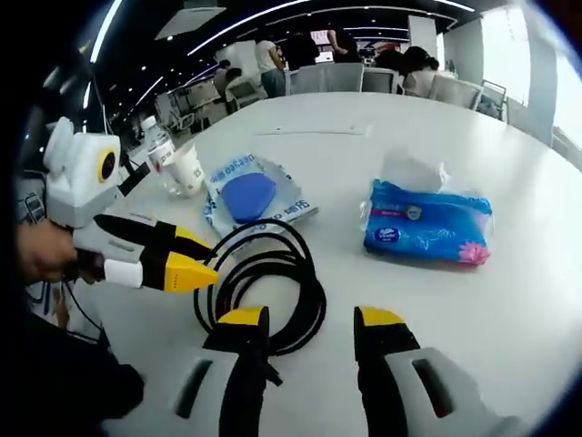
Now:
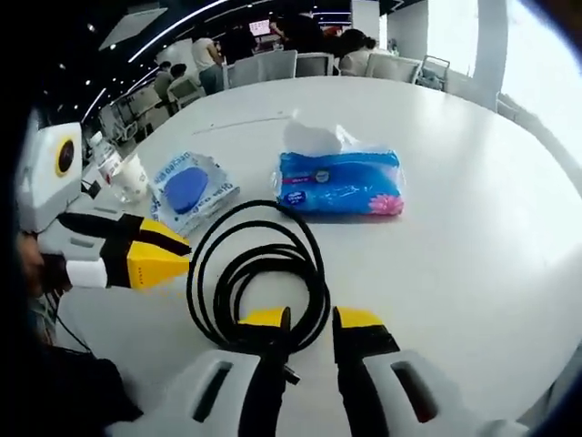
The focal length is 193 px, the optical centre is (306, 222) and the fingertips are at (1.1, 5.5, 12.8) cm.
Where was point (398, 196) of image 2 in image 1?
[485, 246]
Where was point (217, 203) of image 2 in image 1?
[291, 222]
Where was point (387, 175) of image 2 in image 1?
[477, 222]
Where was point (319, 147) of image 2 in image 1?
[417, 182]
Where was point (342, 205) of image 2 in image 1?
[434, 250]
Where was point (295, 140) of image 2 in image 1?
[394, 170]
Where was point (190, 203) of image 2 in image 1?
[253, 214]
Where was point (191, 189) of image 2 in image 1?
[255, 198]
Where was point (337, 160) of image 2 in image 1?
[433, 199]
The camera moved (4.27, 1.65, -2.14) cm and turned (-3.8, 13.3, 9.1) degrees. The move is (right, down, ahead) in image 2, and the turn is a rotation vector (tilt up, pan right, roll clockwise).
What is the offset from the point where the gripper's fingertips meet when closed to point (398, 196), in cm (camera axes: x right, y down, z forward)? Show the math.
Match in image 1: (485, 246)
Lens distortion: too large to triangulate
Estimated depth ≈ 18.4 cm
Right of the camera ≈ 9.6 cm
Down from the camera ≈ -2.8 cm
From the fingertips = (right, down, depth) − fingertips = (9.6, -2.8, 18.4) − (1.1, 5.5, 12.8) = (8.5, -8.3, 5.6) cm
Between the fingers? no
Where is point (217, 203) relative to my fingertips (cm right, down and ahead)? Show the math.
Match in image 1: (291, 222)
Lens distortion: too large to triangulate
Estimated depth ≈ 21.5 cm
Right of the camera ≈ -10.7 cm
Down from the camera ≈ -2.3 cm
From the fingertips = (right, down, depth) − fingertips = (-10.7, -2.3, 21.5) − (1.1, 5.5, 12.8) = (-11.8, -7.8, 8.7) cm
Between the fingers? no
